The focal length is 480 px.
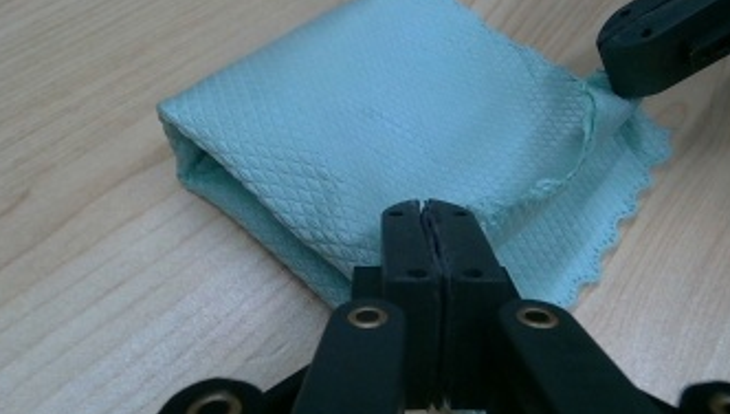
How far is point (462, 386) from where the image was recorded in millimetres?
76

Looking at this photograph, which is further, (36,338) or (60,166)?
(60,166)

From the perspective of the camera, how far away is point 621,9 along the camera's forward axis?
0.462 feet

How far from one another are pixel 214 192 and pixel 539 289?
0.306 ft

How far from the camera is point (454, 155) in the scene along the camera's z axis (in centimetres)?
14.0

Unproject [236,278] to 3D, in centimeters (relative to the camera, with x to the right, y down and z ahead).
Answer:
(-3.5, 1.9, 12.9)

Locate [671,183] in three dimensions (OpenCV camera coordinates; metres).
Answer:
(0.103, -0.008, 0.158)

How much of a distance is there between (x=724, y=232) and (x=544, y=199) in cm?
6.9

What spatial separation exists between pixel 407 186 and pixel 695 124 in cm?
12.5

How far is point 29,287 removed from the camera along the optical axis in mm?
124

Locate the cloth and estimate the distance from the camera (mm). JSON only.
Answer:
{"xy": [372, 137], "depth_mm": 133}

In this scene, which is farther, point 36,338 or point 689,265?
point 689,265

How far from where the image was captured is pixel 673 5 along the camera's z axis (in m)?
0.130

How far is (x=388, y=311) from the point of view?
0.073 metres

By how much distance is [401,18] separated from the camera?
174 millimetres

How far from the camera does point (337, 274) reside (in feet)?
0.372

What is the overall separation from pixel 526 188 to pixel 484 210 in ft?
0.057

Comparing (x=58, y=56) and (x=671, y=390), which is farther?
(x=58, y=56)
